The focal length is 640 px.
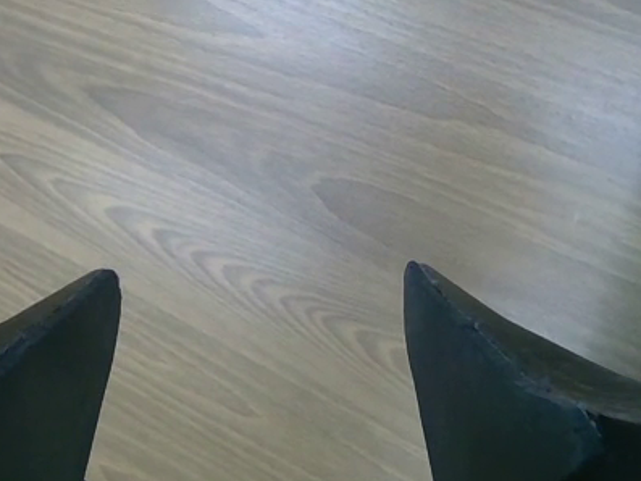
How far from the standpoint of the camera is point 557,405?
71 millimetres

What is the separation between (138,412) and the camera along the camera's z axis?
41.5 centimetres

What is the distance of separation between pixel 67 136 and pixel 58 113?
15 mm

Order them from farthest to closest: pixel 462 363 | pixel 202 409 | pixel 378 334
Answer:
pixel 202 409, pixel 378 334, pixel 462 363

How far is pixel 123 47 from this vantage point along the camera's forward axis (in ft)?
1.222

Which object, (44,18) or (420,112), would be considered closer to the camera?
(420,112)

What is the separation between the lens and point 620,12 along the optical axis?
29.7 centimetres

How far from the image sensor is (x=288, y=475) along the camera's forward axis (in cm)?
39.2

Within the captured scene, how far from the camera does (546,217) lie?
0.323 metres

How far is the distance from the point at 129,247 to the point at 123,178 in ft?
0.144

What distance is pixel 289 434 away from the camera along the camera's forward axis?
386 mm

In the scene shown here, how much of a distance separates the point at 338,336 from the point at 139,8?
8.83 inches

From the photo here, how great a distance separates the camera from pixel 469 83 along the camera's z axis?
1.055 feet

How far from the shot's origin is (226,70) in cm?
35.7

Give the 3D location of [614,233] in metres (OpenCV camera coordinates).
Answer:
(0.141, -0.004, 0.316)

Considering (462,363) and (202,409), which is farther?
(202,409)

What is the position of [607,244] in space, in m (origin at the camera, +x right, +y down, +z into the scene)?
(0.139, 0.002, 0.317)

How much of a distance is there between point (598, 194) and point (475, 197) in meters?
0.057

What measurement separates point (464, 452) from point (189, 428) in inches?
13.02

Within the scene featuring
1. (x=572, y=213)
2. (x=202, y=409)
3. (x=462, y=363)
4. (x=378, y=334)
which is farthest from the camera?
(x=202, y=409)

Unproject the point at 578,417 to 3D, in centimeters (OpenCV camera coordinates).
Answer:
(2.5, 1.7, 6.5)

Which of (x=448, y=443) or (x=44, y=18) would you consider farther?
(x=44, y=18)

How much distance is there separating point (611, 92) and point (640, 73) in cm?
1.5
